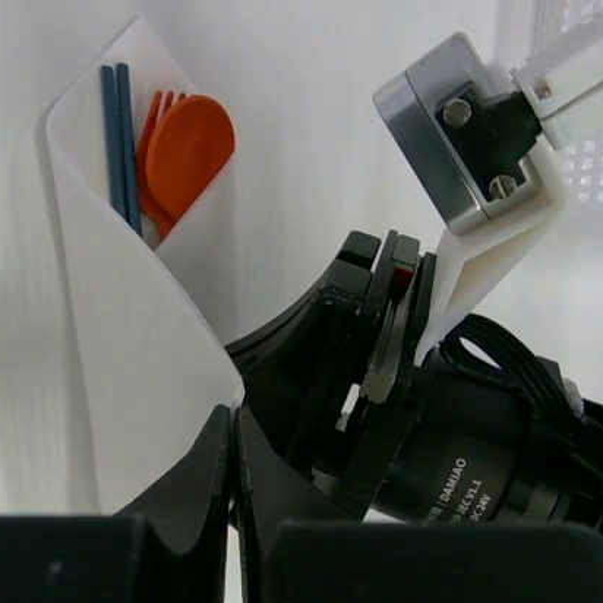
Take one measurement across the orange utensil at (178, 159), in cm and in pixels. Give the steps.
Real size: about 4.6 cm
Edge pixels: (151, 194), (220, 107)
Size in the image = sqrt((220 - 151)^2 + (194 - 107)^2) = 111 px
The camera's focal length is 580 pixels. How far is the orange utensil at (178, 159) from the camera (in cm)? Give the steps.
Depth = focal length * real size / size in the image = 580 * 4.6 / 111 = 24.0 cm
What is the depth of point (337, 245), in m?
0.291
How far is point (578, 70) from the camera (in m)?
0.110
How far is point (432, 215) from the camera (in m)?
0.330
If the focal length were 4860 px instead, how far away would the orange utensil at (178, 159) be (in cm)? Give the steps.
Depth = focal length * real size / size in the image = 4860 * 4.6 / 111 = 201.4 cm
